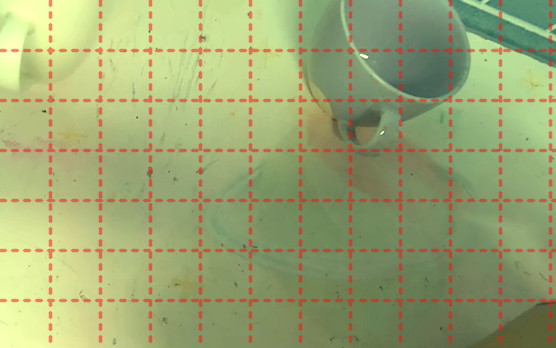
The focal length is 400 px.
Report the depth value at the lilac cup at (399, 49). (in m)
about 0.424 m
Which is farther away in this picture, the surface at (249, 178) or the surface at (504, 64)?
the surface at (504, 64)
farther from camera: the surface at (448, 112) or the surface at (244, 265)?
the surface at (448, 112)
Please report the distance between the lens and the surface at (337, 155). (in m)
about 0.397 m
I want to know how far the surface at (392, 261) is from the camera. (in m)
about 0.386 m
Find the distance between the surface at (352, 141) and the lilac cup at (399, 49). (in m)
about 0.113 m
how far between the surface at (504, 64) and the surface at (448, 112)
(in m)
about 0.117 m
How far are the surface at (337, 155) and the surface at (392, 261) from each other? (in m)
about 0.097 m
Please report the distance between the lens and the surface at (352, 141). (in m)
about 0.360 m
